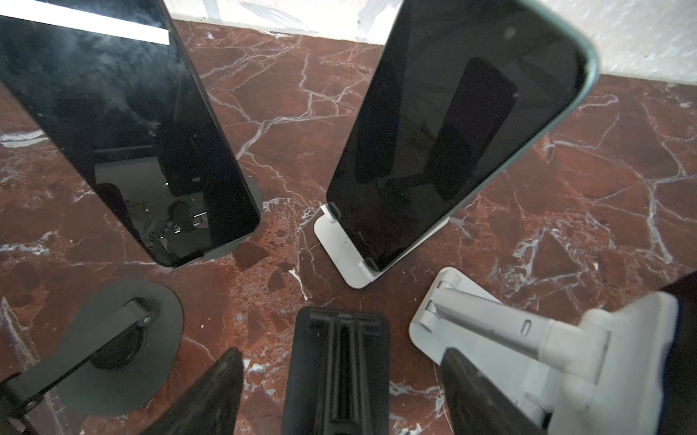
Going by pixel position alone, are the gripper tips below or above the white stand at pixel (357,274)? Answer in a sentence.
The gripper tips appear below the white stand at pixel (357,274) in the frame.
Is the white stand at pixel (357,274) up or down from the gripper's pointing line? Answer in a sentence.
You'd move down.
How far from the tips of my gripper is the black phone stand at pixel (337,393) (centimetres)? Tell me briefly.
Something like 2.6 cm.
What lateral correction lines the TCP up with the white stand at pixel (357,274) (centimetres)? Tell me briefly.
1.1 cm right, approximately.
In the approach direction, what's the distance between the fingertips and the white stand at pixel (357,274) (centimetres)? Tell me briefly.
9.4 cm more.
